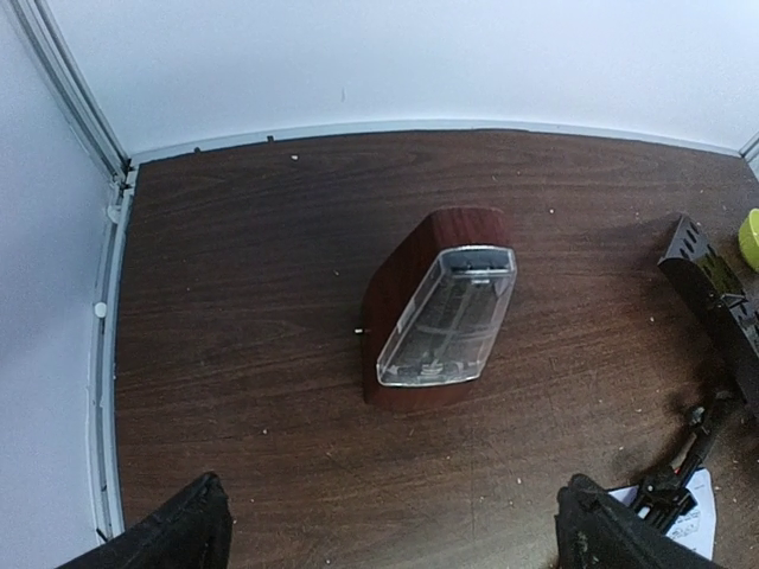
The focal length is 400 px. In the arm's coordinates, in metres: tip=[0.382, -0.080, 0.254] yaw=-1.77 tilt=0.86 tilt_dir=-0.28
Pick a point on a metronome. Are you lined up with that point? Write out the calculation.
Metronome: pixel (440, 312)
Going straight down, the gripper lands at: (366, 480)
Gap right in the picture ≈ 0.030 m
Gap up in the picture ≈ 0.087 m
Picture right, in the arm's axes = (cos(yaw), sin(yaw)) = (cos(-1.77), sin(-1.77)) = (-0.198, -0.980)
Picture up, in the arm's axes = (-sin(yaw), cos(yaw)) = (0.980, -0.198)
Move = gap right × picture right + gap up × picture up = 0.030 × (-0.198, -0.980) + 0.087 × (0.980, -0.198) = (0.079, -0.047) m
Goal = tip + move = (0.382, -0.080) + (0.079, -0.047) = (0.461, -0.127) m
Distance to move = √(0.079² + (-0.047)²) = 0.092 m
Lined up (within 0.02 m)? 0.092 ≥ 0.02, so no
